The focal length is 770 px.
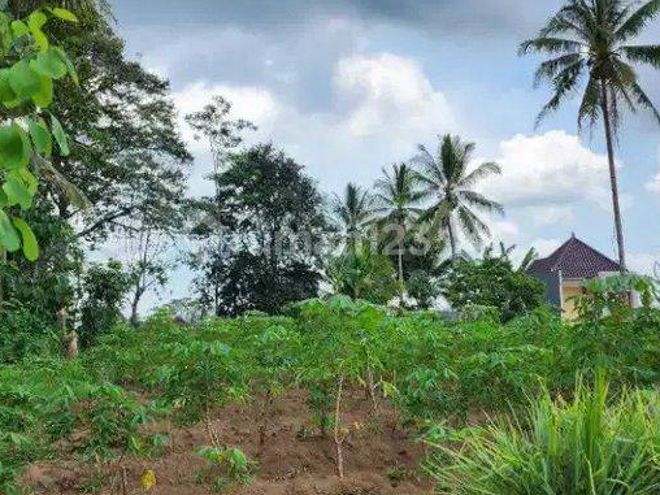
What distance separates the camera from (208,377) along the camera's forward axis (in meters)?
4.22

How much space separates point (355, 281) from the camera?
343 inches

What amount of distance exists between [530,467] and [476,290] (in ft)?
70.3

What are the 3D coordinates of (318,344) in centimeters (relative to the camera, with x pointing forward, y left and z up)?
(482, 7, -61)

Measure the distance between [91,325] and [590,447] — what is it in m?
14.5

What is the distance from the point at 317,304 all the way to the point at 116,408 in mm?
1202

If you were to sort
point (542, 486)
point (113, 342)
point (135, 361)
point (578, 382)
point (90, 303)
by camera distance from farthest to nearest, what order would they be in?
point (90, 303) → point (113, 342) → point (135, 361) → point (578, 382) → point (542, 486)

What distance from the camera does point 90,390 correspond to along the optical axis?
364 cm

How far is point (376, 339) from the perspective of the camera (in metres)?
5.29

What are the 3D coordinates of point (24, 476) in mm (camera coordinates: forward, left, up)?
(4672, 1870, -1398)

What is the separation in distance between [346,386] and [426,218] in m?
25.4

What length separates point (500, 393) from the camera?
4.42 meters

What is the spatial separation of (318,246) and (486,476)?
2288cm

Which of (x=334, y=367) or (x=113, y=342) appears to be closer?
(x=334, y=367)

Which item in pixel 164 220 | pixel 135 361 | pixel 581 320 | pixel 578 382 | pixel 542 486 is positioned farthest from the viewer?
pixel 164 220

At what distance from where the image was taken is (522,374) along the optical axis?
424 cm

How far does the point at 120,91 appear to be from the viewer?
66.0 feet

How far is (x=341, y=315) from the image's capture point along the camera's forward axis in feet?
15.3

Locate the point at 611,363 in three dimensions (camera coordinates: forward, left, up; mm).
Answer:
(3994, -1437, -591)

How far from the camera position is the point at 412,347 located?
19.9 ft

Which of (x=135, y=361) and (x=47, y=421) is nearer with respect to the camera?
(x=47, y=421)

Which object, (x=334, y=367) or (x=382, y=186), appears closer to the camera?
(x=334, y=367)

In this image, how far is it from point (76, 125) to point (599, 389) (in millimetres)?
16731
